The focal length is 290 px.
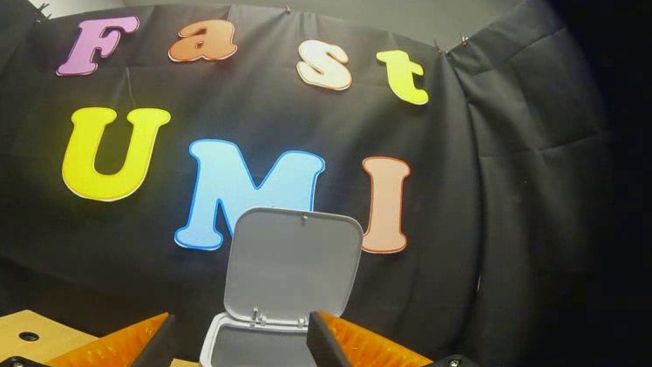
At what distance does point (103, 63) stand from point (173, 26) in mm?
282

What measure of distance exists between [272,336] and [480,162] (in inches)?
35.88

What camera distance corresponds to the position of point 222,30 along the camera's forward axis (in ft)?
2.439

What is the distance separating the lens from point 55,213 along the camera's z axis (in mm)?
437

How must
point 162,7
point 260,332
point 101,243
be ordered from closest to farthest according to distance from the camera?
1. point 260,332
2. point 101,243
3. point 162,7

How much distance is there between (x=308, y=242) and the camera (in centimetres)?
38.1

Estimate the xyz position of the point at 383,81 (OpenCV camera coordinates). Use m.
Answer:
(0.220, -0.391, 0.893)

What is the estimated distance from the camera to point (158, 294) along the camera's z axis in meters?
0.512

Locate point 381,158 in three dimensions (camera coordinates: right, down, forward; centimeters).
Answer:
(16.3, -8.2, 79.4)

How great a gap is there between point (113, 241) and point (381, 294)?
713mm

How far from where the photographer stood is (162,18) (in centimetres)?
67.6

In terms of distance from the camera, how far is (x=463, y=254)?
806 mm

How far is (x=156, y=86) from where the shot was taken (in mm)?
626

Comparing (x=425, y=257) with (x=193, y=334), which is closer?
(x=193, y=334)

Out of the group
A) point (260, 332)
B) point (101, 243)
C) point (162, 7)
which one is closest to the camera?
point (260, 332)

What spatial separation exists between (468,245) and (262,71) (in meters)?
0.887

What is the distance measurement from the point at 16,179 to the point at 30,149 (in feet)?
0.349

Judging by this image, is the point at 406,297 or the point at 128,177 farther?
the point at 406,297

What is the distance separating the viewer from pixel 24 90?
398 mm

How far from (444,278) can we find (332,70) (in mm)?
807

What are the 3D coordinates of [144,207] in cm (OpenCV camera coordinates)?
(-41.9, 6.3, 54.4)

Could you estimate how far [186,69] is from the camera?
0.672 metres
